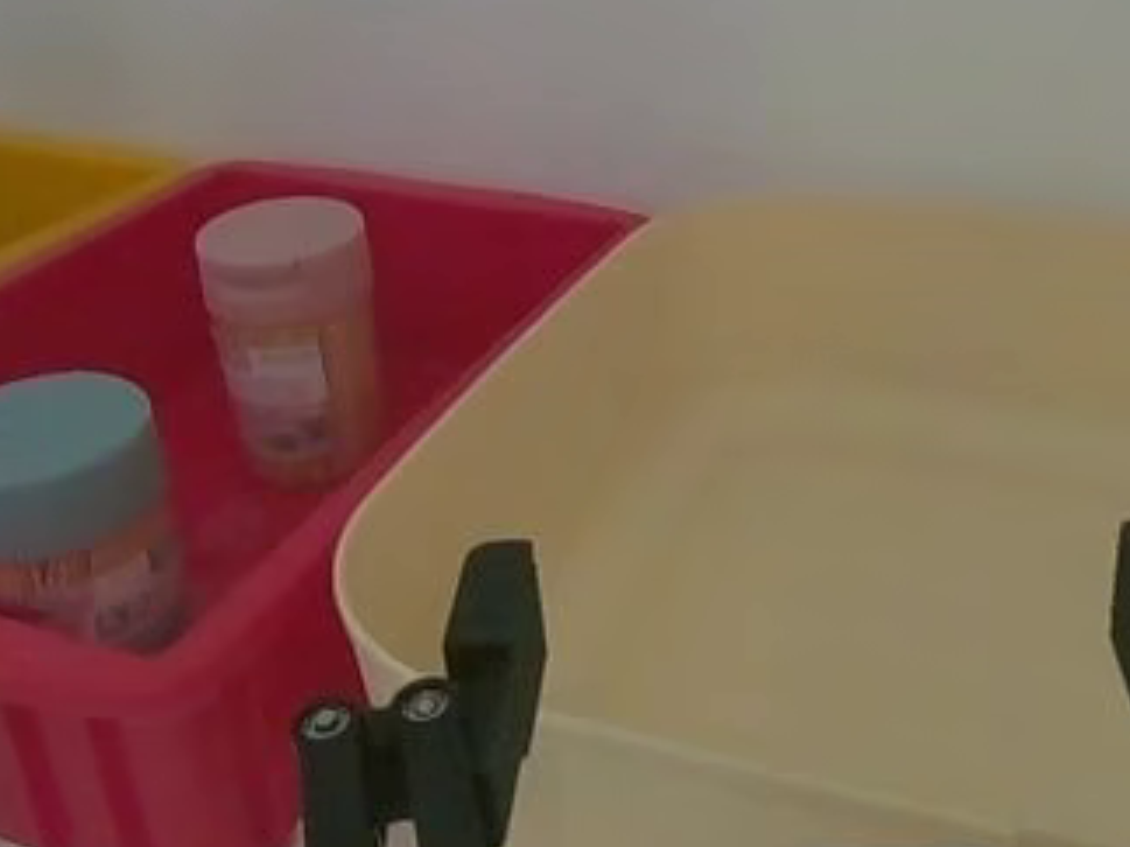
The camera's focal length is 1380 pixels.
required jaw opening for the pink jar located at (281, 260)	1.8 inches
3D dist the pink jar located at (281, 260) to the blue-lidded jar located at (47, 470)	4.5 inches
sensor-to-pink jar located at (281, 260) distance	15.8 inches
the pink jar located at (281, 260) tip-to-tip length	3.5 inches
